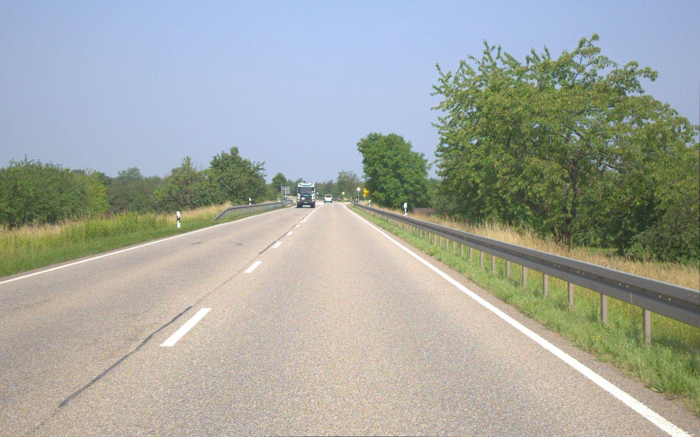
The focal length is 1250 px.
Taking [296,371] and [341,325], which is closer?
[296,371]

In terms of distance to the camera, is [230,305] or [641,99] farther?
[641,99]

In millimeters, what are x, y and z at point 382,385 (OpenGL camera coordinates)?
(283, -1402, -10246)

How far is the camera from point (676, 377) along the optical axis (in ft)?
33.7

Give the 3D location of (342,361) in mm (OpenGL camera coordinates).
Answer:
(-49, -1369, -11686)

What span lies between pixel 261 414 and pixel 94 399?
4.49ft

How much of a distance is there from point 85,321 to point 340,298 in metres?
4.89

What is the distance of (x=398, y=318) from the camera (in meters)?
15.8

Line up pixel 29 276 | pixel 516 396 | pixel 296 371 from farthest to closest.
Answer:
pixel 29 276
pixel 296 371
pixel 516 396

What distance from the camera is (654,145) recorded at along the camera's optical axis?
133 feet

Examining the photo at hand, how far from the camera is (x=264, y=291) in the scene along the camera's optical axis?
64.4ft

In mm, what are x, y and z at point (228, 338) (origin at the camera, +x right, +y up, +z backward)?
(-1280, -1328, -13355)

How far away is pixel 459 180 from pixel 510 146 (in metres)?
10.7

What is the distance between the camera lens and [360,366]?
11.4 metres

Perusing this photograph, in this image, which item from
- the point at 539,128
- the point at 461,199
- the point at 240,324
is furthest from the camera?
the point at 461,199

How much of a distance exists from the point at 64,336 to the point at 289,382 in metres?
3.93

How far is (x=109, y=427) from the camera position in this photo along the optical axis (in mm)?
8120

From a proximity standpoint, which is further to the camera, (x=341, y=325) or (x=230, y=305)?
(x=230, y=305)

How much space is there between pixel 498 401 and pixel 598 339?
367 cm

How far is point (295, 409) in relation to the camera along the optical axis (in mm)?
8998

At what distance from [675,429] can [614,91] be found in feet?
115

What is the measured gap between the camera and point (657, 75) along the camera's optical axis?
138 ft

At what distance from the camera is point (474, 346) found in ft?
42.5
